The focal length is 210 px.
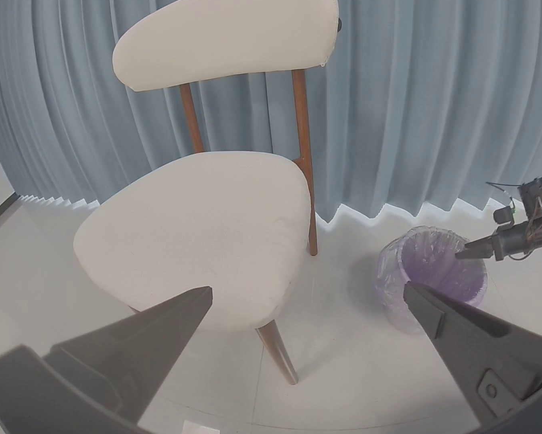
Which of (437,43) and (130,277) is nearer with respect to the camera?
(130,277)

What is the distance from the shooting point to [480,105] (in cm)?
40.6

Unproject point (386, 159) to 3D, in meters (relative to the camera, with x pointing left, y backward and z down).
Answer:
(-0.384, -0.603, -0.185)

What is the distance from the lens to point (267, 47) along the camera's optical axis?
11.39 inches

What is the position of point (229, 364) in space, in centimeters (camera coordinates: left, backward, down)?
(12.2, -50.8, 39.9)

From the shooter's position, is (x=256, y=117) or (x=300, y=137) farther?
(x=256, y=117)

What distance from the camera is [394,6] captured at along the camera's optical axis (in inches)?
11.97

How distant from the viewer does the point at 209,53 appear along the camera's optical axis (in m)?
0.328

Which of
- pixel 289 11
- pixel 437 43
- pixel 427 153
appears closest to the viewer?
pixel 289 11

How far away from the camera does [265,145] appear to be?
2.151 ft

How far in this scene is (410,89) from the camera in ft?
1.623

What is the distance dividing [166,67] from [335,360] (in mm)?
790

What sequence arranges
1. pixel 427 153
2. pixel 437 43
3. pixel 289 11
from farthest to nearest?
pixel 427 153
pixel 437 43
pixel 289 11

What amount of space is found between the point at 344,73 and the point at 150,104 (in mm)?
680

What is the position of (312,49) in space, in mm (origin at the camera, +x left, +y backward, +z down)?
(-57, -250, -254)

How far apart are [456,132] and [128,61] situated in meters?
0.989

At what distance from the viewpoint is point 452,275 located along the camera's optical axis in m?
0.387

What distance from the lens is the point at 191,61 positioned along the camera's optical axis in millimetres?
344

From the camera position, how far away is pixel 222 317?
7.68 inches

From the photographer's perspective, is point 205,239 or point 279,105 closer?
point 205,239

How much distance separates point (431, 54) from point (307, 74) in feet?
1.315

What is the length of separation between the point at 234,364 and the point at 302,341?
19.2cm

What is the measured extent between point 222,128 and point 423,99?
0.690 meters
